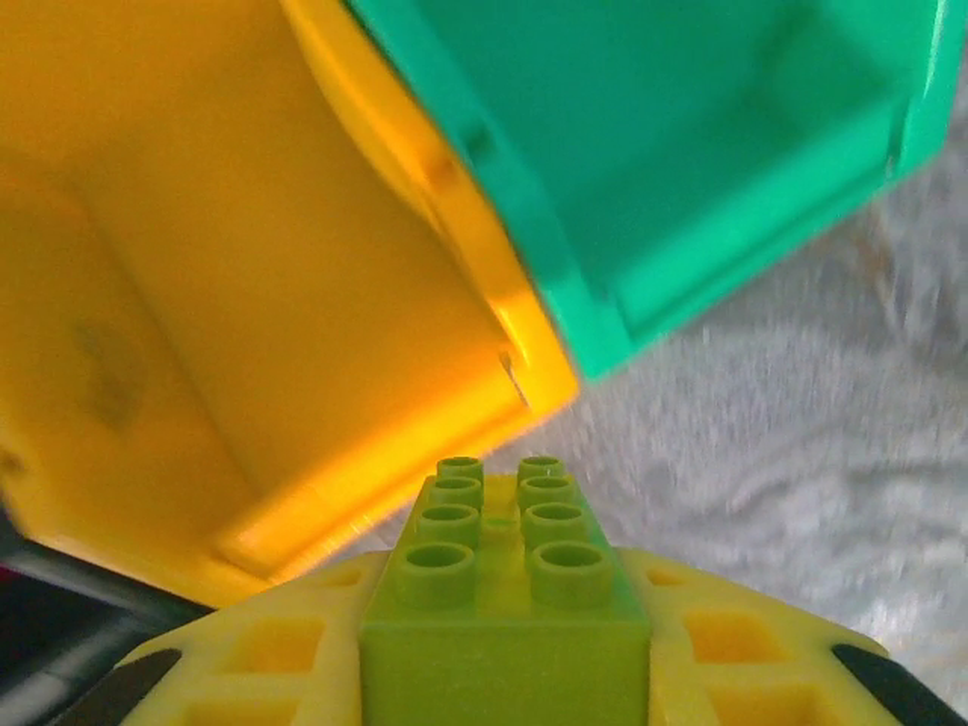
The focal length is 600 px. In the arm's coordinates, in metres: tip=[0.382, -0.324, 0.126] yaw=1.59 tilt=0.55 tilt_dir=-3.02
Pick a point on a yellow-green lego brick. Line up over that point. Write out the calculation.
Yellow-green lego brick: pixel (502, 581)
Where the gripper would land: (499, 587)
Error right in the image ≈ 0.002 m
Error up in the image ≈ 0.007 m
Image right, in the arm's axes = (cos(yaw), sin(yaw)) = (cos(1.59), sin(1.59)) = (-0.019, 1.000)
Image up, in the arm's axes = (-sin(yaw), cos(yaw)) = (-1.000, -0.019)
Move = error right × image right + error up × image up = 0.002 × (-0.019, 1.000) + 0.007 × (-1.000, -0.019) = (-0.007, 0.002) m
New position = tip + move = (0.382, -0.324) + (-0.007, 0.002) = (0.375, -0.322) m
Distance to move = √((-0.007)² + 0.002²) = 0.007 m
Lined up already (within 0.02 m)? 0.007 < 0.02, so yes
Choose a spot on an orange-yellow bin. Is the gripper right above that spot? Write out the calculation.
Orange-yellow bin: pixel (229, 289)
Where the gripper would land: (499, 587)
Error right in the image ≈ -0.101 m
Error up in the image ≈ 0.072 m
Image right, in the arm's axes = (cos(yaw), sin(yaw)) = (cos(1.59), sin(1.59)) = (-0.019, 1.000)
Image up, in the arm's axes = (-sin(yaw), cos(yaw)) = (-1.000, -0.019)
Move = error right × image right + error up × image up = -0.101 × (-0.019, 1.000) + 0.072 × (-1.000, -0.019) = (-0.070, -0.102) m
New position = tip + move = (0.382, -0.324) + (-0.070, -0.102) = (0.312, -0.426) m
Distance to move = √((-0.070)² + (-0.102)²) = 0.124 m
Lined up (within 0.02 m)? 0.124 ≥ 0.02, so no
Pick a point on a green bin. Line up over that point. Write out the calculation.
Green bin: pixel (681, 136)
Where the gripper would land: (499, 587)
Error right in the image ≈ 0.055 m
Error up in the image ≈ 0.120 m
Image right, in the arm's axes = (cos(yaw), sin(yaw)) = (cos(1.59), sin(1.59)) = (-0.019, 1.000)
Image up, in the arm's axes = (-sin(yaw), cos(yaw)) = (-1.000, -0.019)
Move = error right × image right + error up × image up = 0.055 × (-0.019, 1.000) + 0.120 × (-1.000, -0.019) = (-0.121, 0.053) m
New position = tip + move = (0.382, -0.324) + (-0.121, 0.053) = (0.261, -0.271) m
Distance to move = √((-0.121)² + 0.053²) = 0.132 m
Lined up already (within 0.02 m)? 0.132 ≥ 0.02, so no
